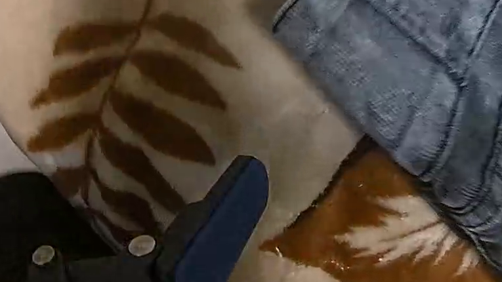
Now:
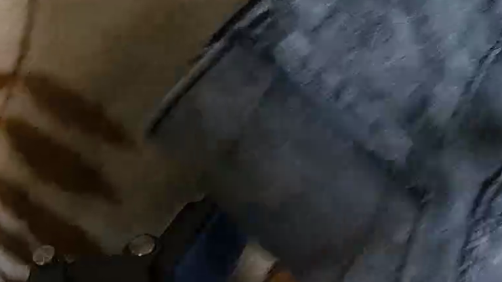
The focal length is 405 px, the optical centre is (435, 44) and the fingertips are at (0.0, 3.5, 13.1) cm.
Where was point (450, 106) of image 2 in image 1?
[475, 28]
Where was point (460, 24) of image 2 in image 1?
out of view
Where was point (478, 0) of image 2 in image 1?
out of view
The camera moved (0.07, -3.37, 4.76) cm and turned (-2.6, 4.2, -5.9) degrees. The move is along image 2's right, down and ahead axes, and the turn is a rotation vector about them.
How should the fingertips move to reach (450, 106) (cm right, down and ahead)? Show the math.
Match in image 1: (475, 28)
Lens distortion: small
With the camera's turn undone = (475, 28) rotated by (2.6, -4.2, 5.9) degrees = (448, 12)
Shift in y = 12 - 106 = -94 px
Pixels from centre = 12 - 44 = -32 px
Depth = (focal length · move down - pixels from centre · move ahead) / shift = (405 · (-3.37) - (-32) · 4.76) / (-94) = (-1364.85 - (-152.32)) / (-94) = -1212.53 / (-94) = 12.9 cm
Right of the camera = (x - centre x) · depth / focal length = (450 - 435) · 12.9 / 405 = 0.5 cm
Down from the camera = (y - centre y) · depth / focal length = (106 - 44) · 12.9 / 405 = 2.0 cm
From the fingertips = (right, down, depth) - fingertips = (0.5, 2.0, 12.9) - (0.0, 3.5, 13.1) = (0.5, -1.5, -0.2) cm
Between the fingers? maybe
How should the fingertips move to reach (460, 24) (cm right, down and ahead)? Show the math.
Match in image 1: out of view, so can't triangulate
Depth by eye ≈ 13.8 cm
Right of the camera = (x - centre x) · depth / focal length = (460 - 435) · 13.8 / 405 = 0.9 cm
Down from the camera = (y - centre y) · depth / focal length = (24 - 44) · 13.8 / 405 = -0.7 cm
From the fingertips = (right, down, depth) - fingertips = (0.9, -0.7, 13.8) - (0.0, 3.5, 13.1) = (0.9, -4.2, 0.7) cm
Between the fingers? no
